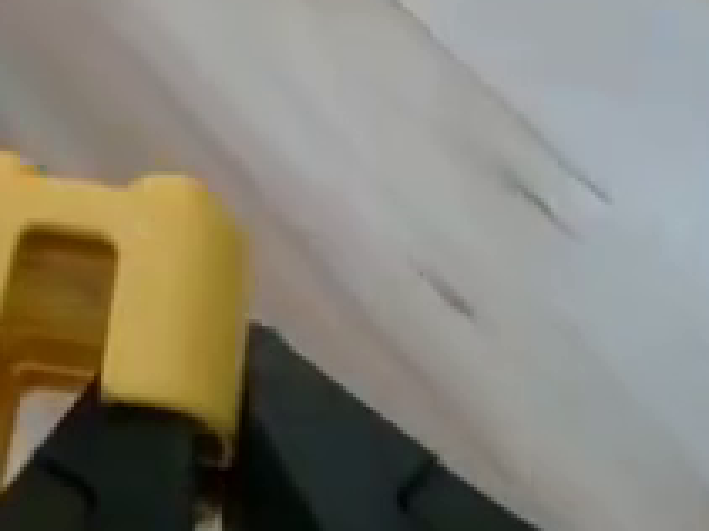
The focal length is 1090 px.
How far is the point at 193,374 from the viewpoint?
88 millimetres

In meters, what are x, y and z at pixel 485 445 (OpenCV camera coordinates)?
(0.025, 0.036, 0.237)

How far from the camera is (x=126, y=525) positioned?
0.065m

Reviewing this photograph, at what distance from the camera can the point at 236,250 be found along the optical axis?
0.326 feet

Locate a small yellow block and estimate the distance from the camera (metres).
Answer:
(45, 314), 0.097 metres

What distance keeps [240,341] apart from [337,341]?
15.3 centimetres

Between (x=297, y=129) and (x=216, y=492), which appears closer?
(x=216, y=492)

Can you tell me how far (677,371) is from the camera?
233mm

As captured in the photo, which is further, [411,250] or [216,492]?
[411,250]

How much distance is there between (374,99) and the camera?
25.8 centimetres

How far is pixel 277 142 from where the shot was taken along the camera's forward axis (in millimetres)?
261

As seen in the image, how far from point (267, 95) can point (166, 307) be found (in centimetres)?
17.9

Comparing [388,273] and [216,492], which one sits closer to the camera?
[216,492]

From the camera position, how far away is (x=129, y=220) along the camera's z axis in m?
0.096

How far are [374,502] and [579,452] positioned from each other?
168 millimetres

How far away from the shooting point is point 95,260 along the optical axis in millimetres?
98

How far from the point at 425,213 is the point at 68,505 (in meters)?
0.188

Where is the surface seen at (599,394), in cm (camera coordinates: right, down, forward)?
(4.7, 2.5, 23.6)
